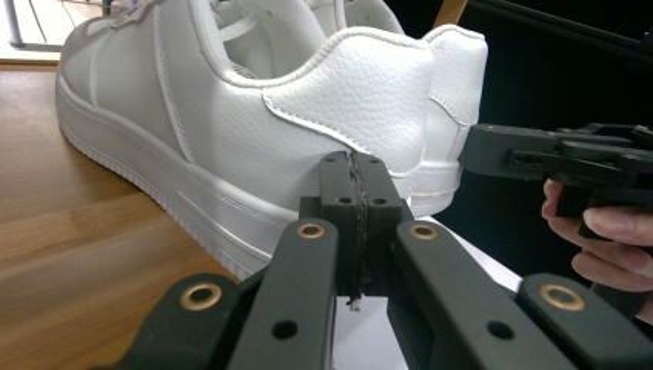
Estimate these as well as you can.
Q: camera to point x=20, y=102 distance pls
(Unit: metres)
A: 0.213m.
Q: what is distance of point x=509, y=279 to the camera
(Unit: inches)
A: 19.9in.
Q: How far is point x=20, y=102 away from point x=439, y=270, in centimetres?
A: 27.3cm.
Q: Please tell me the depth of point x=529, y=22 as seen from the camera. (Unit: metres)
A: 0.975m.
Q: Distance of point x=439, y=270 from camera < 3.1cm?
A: No.
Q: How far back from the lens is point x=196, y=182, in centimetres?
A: 15.1cm.
